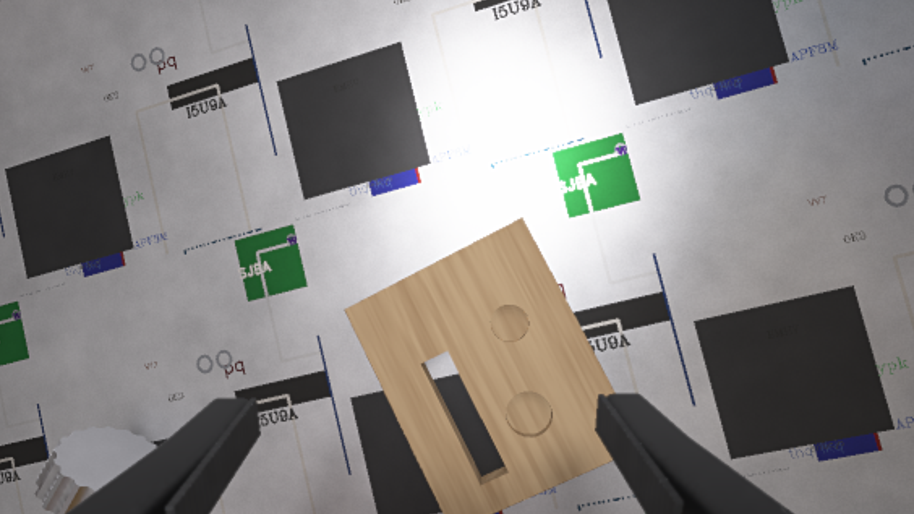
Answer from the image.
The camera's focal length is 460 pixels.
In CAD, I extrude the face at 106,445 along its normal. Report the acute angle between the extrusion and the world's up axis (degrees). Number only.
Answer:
90
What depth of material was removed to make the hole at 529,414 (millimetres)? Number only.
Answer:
5
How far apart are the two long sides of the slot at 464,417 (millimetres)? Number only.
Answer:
14
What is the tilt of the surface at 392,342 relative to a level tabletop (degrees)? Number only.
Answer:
0
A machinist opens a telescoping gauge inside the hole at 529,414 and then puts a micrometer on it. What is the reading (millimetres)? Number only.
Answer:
21
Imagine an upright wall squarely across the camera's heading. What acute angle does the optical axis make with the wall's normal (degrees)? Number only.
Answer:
84
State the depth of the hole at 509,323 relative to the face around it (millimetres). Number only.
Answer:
3
